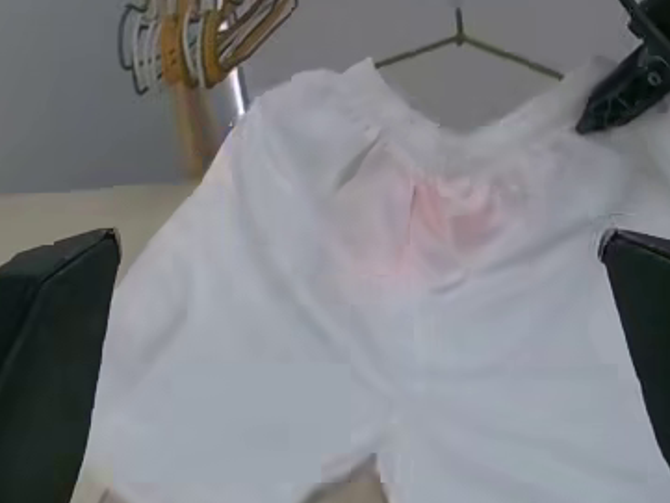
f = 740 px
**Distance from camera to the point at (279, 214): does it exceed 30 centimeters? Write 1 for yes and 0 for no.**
1

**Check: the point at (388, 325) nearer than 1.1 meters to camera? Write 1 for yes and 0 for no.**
1

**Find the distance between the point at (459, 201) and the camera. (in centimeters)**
44.2 centimeters from the camera.

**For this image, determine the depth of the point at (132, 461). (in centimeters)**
Its depth is about 39.3 centimeters.

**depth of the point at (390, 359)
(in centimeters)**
Somewhere near 41.9 centimeters.

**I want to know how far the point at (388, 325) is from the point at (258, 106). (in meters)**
Close to 0.159 meters.

